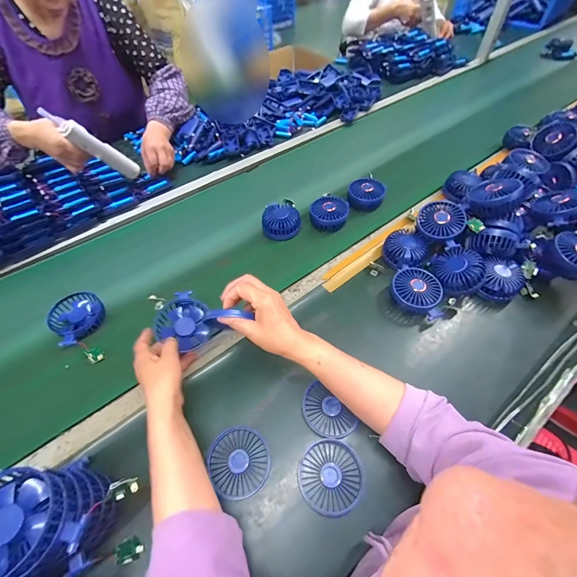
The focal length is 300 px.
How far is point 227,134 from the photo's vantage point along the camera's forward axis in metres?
0.86

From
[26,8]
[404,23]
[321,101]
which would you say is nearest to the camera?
[26,8]

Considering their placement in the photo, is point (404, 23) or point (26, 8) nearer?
point (26, 8)

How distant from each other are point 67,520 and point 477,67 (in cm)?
155.3

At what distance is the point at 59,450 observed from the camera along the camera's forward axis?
17.32 inches

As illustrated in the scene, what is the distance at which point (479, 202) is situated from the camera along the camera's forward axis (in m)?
0.56

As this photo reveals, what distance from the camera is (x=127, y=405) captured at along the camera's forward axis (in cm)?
47.9

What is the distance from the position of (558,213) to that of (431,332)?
0.33m

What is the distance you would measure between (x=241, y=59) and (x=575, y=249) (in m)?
2.59

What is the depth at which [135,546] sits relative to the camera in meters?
0.38

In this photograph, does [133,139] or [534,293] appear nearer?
[534,293]

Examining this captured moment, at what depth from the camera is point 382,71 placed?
1.07 m

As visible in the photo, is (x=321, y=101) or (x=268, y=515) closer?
(x=268, y=515)

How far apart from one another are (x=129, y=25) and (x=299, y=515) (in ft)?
3.70

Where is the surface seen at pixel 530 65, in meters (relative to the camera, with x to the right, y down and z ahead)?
(0.963, -0.888, 1.205)

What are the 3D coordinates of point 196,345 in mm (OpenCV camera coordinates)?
(-151, 94, 497)

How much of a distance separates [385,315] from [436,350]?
0.10 m

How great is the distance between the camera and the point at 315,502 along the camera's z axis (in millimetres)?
402

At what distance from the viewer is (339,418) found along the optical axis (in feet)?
1.52

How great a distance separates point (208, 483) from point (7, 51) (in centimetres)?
101.9

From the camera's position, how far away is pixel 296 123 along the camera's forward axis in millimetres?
919

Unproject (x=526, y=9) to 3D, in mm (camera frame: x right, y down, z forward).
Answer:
(988, -1159, 1259)

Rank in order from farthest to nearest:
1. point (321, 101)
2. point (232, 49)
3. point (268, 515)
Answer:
point (232, 49)
point (321, 101)
point (268, 515)
